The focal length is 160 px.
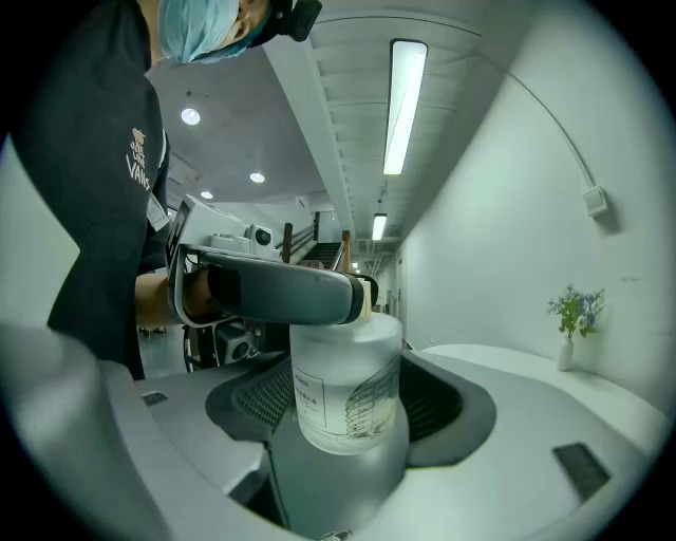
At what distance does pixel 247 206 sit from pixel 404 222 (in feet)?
11.30

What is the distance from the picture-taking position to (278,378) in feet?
0.27

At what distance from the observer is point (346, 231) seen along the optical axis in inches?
142.65

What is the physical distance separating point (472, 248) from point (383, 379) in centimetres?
153.2

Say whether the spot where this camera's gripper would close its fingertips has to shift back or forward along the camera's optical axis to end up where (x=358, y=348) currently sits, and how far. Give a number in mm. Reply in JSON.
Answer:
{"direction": "back", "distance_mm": 34}

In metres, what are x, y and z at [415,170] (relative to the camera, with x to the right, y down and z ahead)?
(1.059, -1.417, 1.879)

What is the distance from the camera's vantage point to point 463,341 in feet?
3.85

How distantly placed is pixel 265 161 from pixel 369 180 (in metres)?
1.62

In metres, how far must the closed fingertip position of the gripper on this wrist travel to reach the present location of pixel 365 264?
4.71

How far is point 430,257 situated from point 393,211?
4.890 ft

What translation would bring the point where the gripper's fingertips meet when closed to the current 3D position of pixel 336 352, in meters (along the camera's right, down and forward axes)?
(0.005, -0.014, -0.034)

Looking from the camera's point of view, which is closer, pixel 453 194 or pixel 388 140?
pixel 388 140

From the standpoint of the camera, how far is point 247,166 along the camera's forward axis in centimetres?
205.9

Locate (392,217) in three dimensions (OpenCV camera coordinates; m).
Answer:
(1.171, -1.223, 3.341)

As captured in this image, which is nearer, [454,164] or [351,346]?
[351,346]

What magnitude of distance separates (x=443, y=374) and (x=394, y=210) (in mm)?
3471

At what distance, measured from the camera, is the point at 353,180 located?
2210 millimetres

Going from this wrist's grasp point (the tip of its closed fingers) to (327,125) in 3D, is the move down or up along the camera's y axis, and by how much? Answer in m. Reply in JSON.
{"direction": "up", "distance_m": 1.317}

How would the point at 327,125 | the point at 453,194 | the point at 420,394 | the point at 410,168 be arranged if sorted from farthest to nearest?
the point at 410,168, the point at 453,194, the point at 327,125, the point at 420,394

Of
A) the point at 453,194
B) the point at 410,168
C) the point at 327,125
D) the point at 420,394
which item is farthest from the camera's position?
the point at 410,168

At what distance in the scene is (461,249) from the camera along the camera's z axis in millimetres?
1300

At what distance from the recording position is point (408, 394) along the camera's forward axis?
8.3 centimetres

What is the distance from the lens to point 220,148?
1580 mm

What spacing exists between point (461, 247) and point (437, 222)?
2.116 ft

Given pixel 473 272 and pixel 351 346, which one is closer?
pixel 351 346

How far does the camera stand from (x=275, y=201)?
3160 mm

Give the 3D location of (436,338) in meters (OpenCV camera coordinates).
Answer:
(1.250, 0.860, 1.780)
